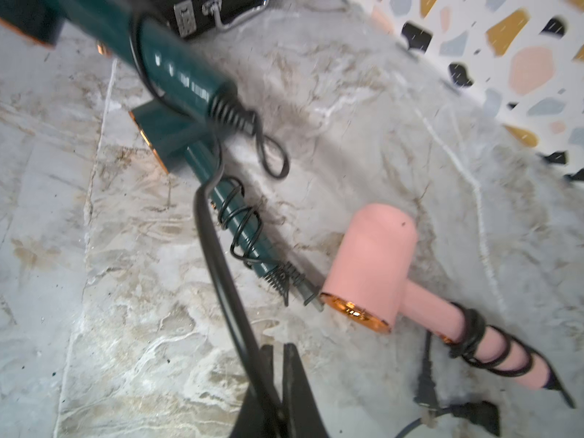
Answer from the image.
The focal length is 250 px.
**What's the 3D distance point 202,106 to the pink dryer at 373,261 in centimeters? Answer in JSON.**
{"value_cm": 19.6}

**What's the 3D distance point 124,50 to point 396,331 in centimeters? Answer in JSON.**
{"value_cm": 35.3}

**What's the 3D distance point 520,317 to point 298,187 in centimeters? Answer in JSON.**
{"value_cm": 31.7}

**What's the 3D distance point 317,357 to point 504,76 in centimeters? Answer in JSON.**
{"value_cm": 47.9}

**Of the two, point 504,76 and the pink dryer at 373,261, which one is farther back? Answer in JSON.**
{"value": "point 504,76"}

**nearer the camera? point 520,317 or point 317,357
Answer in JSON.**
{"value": "point 317,357"}

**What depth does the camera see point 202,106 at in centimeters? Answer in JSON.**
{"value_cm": 14.8}

